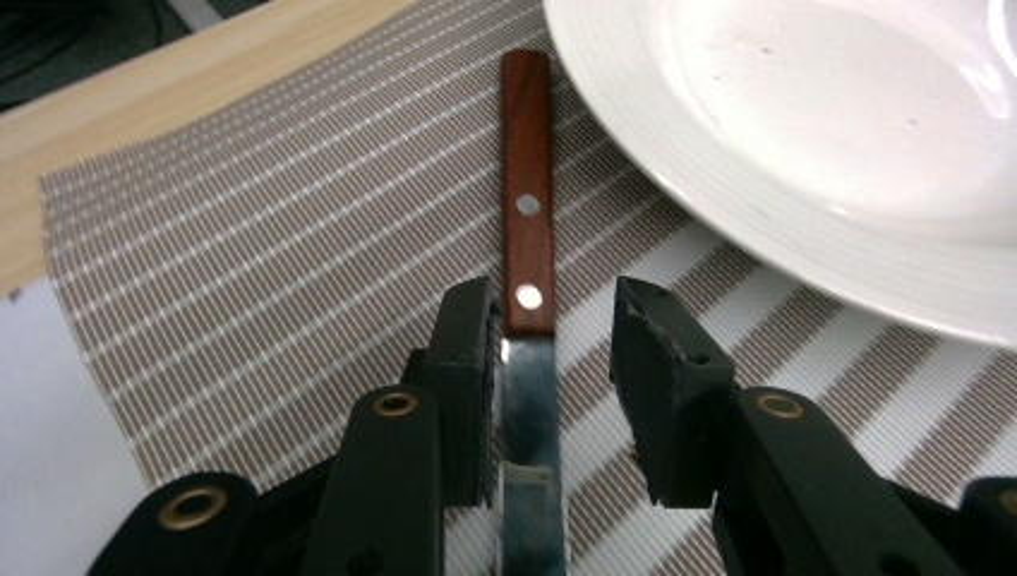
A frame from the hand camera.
### Give the 3D distance separating the white plate at pixel (809, 114) and the striped placemat at pixel (262, 241).
[a] 16.9 cm [b] 10.2 cm [c] 6.1 cm [d] 28.1 cm
a

### How far should the jaws open to grab the riveted wooden handle?
1.3 cm.

### Between the riveted wooden handle at pixel (528, 198) and the knife at pixel (531, 459), how far is it?
[a] 6.9 cm [b] 4.4 cm
a

### Between the knife and the white plate at pixel (809, 114), which is further from where the shot was taken?
[a] the white plate [b] the knife
a

